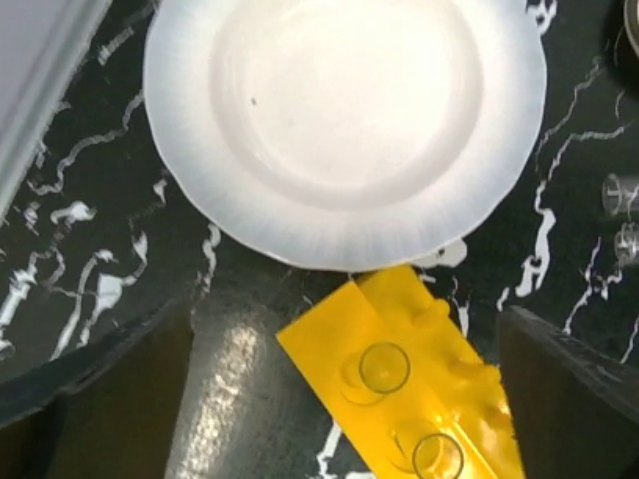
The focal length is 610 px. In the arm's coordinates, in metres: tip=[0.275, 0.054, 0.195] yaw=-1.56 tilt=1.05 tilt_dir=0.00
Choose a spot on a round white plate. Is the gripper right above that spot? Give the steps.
Round white plate: at (346, 72)
Spot straight below the gripper: (342, 332)
Gap right in the picture ~ 0.001 m
Gap up in the picture ~ 0.148 m
Picture right, in the arm's axes = (cos(yaw), sin(yaw)) = (cos(-1.56), sin(-1.56)) = (0.011, -1.000)
Picture up, in the arm's axes = (-sin(yaw), cos(yaw)) = (1.000, 0.011)
Move = gap right * picture right + gap up * picture up = 0.001 * (0.011, -1.000) + 0.148 * (1.000, 0.011) = (0.148, 0.001) m
Target = tip + move = (0.275, 0.054) + (0.148, 0.001) = (0.423, 0.055) m
Length of the move = sqrt(0.148**2 + 0.001**2) = 0.148 m
Lined up (within 0.02 m)? 0.148 >= 0.02, so no
